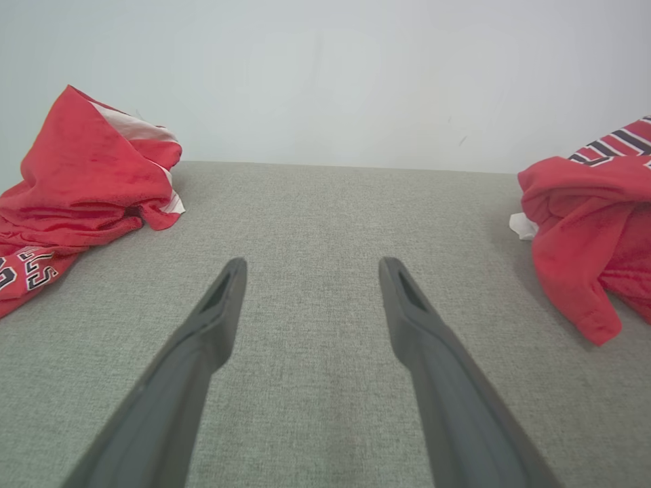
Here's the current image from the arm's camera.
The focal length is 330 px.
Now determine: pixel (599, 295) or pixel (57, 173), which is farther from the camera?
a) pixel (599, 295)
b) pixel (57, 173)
b) pixel (57, 173)
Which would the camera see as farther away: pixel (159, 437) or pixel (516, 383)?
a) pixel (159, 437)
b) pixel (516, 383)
b) pixel (516, 383)
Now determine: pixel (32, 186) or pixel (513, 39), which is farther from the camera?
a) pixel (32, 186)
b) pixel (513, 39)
b) pixel (513, 39)
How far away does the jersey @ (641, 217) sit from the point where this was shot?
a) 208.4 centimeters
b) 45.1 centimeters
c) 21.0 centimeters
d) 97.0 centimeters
c) 21.0 centimeters
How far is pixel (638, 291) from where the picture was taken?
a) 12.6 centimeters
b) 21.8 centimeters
b) 21.8 centimeters
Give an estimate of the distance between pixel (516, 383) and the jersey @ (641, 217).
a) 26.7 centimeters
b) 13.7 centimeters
b) 13.7 centimeters
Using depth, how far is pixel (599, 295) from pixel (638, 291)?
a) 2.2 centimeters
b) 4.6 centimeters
b) 4.6 centimeters
